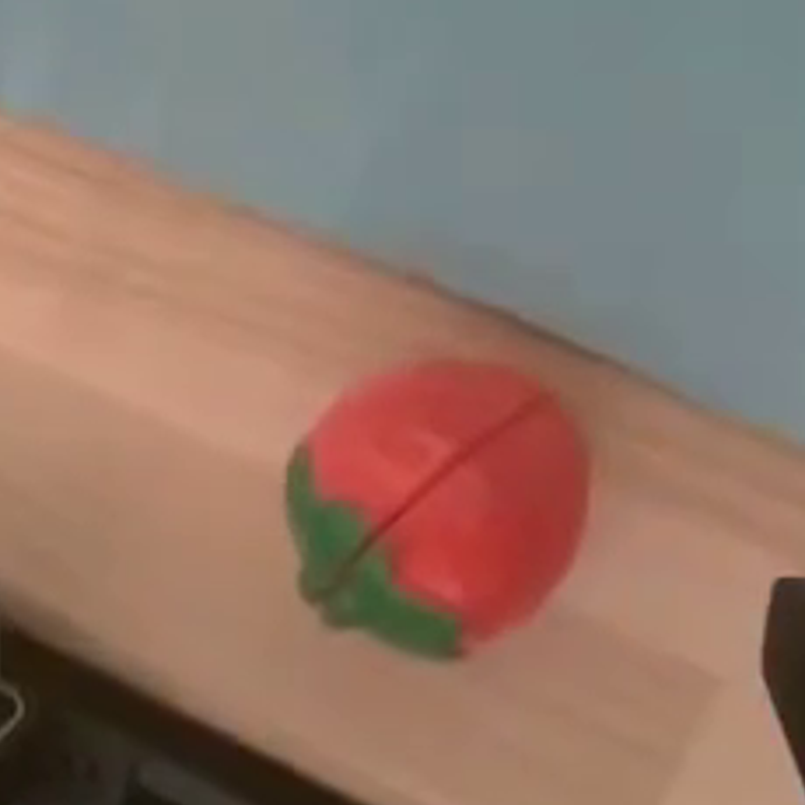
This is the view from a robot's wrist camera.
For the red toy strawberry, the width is 4.4 cm.
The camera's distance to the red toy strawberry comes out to 15.4 cm.
